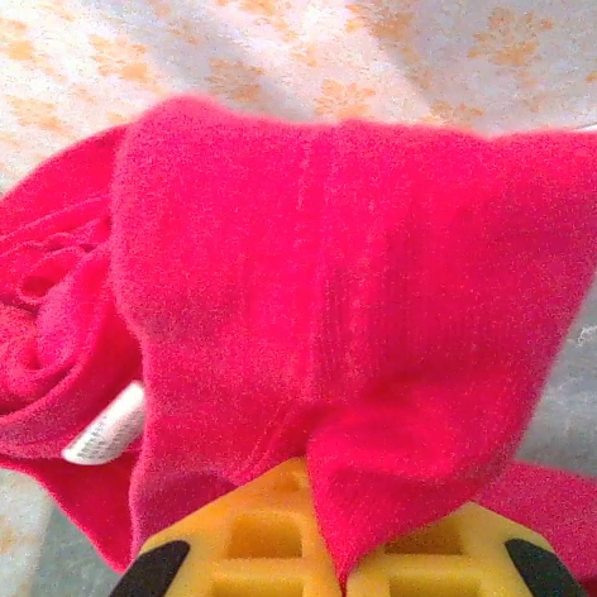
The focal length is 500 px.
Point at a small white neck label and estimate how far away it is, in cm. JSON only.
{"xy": [115, 429], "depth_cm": 11.8}
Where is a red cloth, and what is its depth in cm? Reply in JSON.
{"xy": [352, 296], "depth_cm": 5.8}
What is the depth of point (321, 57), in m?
0.385
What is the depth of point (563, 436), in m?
0.336
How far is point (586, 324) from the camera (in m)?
0.353
